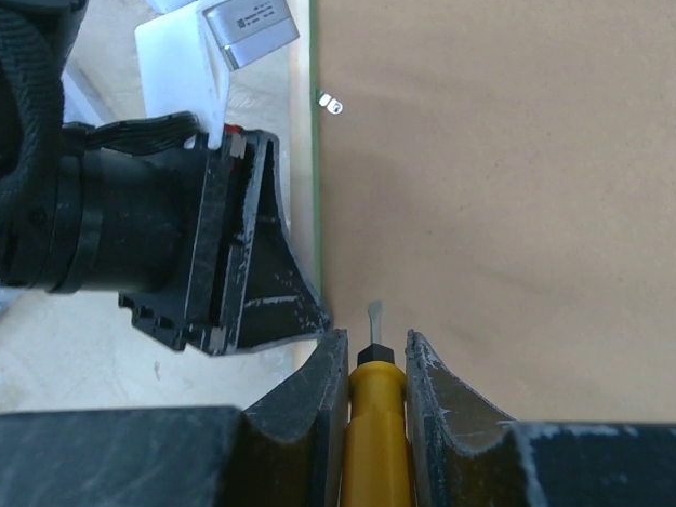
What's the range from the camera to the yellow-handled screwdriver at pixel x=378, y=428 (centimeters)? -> It's about 10 cm away.
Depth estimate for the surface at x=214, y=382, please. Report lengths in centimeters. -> 31 cm from the camera.
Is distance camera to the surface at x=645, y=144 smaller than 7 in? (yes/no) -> No
